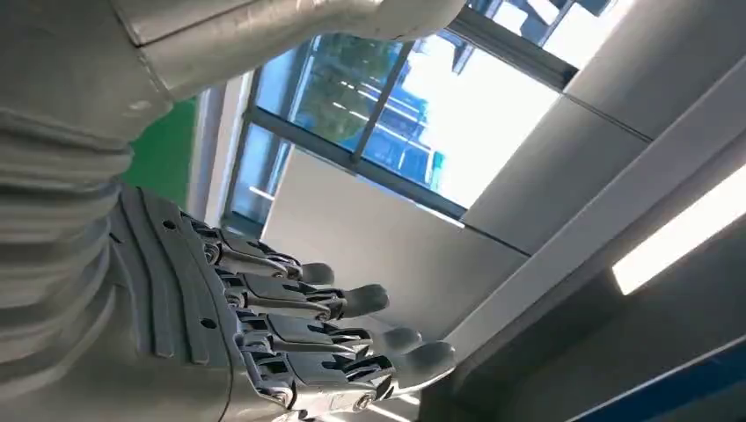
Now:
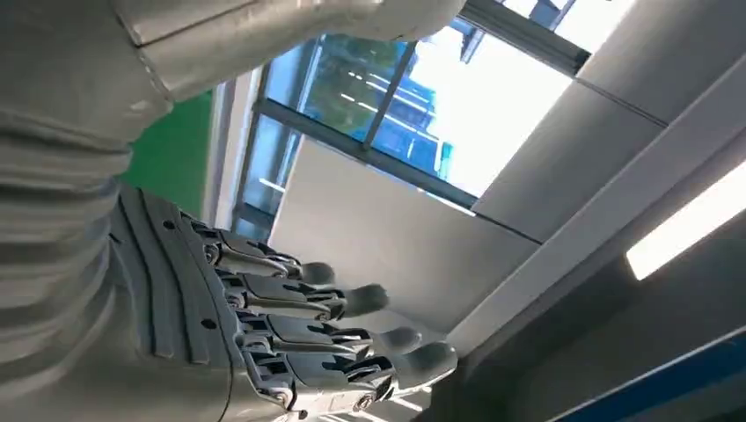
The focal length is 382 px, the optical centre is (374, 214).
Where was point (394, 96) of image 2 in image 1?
[385, 105]
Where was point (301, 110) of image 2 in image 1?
[292, 118]
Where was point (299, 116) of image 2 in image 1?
[289, 125]
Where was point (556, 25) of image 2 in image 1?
[545, 40]
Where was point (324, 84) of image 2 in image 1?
[316, 93]
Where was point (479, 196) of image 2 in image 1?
[469, 208]
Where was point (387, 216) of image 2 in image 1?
[376, 227]
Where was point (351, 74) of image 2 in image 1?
[343, 83]
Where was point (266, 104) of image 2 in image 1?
[257, 112]
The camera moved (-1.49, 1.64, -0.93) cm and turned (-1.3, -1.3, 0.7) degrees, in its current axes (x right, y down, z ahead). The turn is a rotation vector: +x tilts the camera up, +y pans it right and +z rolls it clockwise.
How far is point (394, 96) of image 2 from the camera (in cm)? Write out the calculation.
In image 1: (385, 105)
Lens distortion: small
Without the rotation = (385, 105) rotated by (1.3, 1.3, -0.7) degrees = (392, 95)
Shift in x = 392 - 394 = -2 px, too small to triangulate
Depth by eye ≈ 288.5 cm
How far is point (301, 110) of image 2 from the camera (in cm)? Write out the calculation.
In image 1: (292, 118)
Lens distortion: small
Without the rotation = (292, 118) rotated by (1.3, 1.3, -0.7) degrees = (299, 110)
Shift in x = 299 - 301 = -2 px, too small to triangulate
Depth by eye ≈ 314.5 cm
